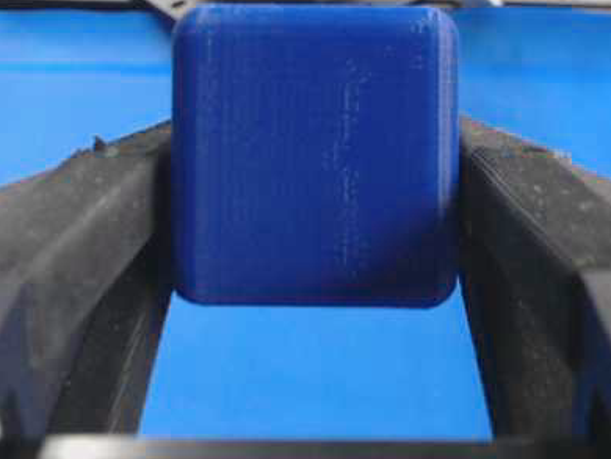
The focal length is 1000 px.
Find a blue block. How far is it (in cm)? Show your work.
Location: (315, 163)
Opposite edges: (315, 7), (315, 304)
Size in the image = 304 - 7 = 297 px
Actual size ~ 4.0 cm
Distance = focal length * actual size / size in the image = 1000 * 4.0 / 297 = 13.5 cm
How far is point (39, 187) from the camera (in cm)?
12.1
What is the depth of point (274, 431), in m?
0.45
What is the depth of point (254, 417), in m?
0.45
